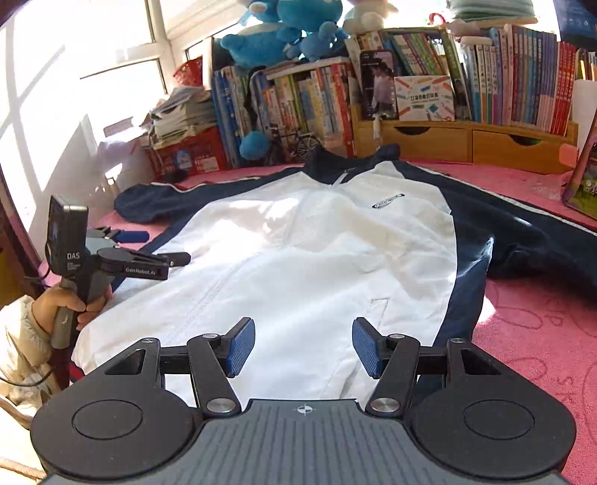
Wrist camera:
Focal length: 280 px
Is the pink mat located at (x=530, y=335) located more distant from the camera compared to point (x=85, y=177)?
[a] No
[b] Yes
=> a
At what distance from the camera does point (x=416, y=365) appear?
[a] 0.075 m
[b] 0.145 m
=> a
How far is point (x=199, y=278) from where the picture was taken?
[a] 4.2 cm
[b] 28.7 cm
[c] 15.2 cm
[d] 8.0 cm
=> b
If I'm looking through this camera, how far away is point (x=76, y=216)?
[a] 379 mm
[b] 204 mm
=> b
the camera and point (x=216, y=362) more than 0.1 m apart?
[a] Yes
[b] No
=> b
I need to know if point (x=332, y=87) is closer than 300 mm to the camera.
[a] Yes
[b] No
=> b
